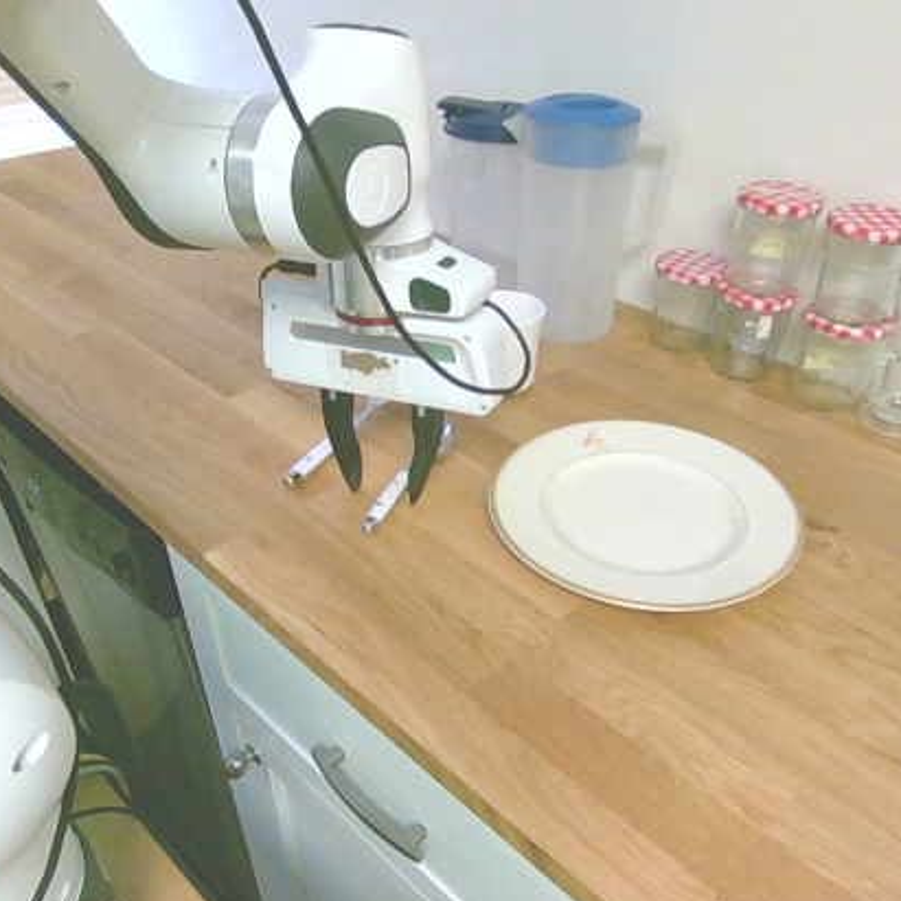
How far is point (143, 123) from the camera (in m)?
0.50
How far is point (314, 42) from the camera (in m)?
0.53
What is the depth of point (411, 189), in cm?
54.5
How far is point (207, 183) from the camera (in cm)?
49.8
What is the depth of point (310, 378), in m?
0.69
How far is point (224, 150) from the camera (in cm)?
48.9
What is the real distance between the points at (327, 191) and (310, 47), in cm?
11.6
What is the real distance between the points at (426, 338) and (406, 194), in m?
0.12
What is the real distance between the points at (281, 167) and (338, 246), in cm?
5.3
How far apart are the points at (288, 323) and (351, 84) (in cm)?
20.6
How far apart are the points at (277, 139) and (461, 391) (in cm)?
22.3
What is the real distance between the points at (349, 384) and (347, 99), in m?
0.22
